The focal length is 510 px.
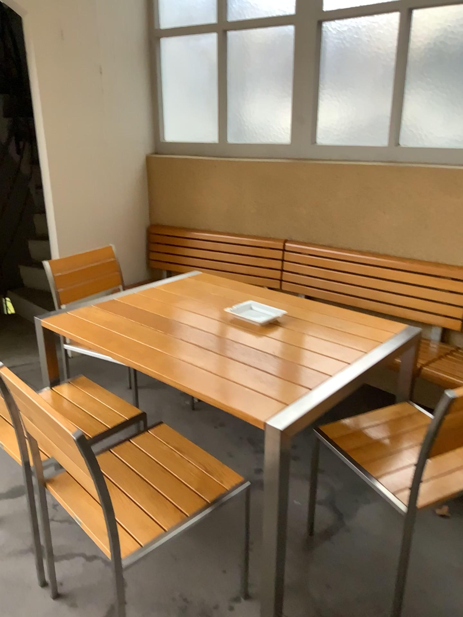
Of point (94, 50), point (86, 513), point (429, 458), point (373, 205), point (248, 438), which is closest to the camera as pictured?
point (86, 513)

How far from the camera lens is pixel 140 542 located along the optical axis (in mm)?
1299

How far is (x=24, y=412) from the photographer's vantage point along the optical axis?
52.1 inches

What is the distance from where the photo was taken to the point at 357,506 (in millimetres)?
2053

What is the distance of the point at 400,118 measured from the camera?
2.69 metres

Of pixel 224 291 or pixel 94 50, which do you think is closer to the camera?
pixel 224 291

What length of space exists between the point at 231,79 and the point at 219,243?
1018 millimetres

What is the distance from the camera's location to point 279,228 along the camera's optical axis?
10.4 ft

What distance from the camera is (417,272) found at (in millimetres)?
2605

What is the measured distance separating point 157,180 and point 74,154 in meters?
0.63

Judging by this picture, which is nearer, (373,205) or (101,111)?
(373,205)

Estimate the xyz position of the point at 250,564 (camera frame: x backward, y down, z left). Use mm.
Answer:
(-1751, 897, -69)

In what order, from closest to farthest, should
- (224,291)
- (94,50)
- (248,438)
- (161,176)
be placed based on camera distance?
(224,291) < (248,438) < (94,50) < (161,176)

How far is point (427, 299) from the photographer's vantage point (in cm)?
259

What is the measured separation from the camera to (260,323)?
1.93m

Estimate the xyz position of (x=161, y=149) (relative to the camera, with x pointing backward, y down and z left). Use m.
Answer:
(-3.50, -1.04, 0.47)

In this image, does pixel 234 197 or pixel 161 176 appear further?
pixel 161 176

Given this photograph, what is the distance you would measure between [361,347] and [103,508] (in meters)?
0.98

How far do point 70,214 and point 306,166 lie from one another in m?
1.45

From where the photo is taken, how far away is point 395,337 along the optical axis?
1.88 m

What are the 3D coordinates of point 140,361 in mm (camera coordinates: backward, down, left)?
(-1646, 192, 291)

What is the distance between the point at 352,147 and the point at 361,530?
6.50ft

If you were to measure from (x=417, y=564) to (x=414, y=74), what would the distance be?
223 cm
